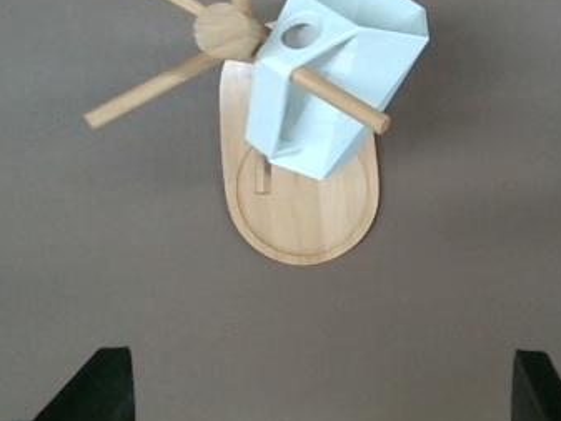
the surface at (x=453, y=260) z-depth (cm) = 58.5
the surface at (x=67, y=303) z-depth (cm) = 63.6
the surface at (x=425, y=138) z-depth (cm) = 56.6
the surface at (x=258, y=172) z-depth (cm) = 53.8
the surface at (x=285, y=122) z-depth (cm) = 35.3
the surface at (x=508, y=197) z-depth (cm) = 56.7
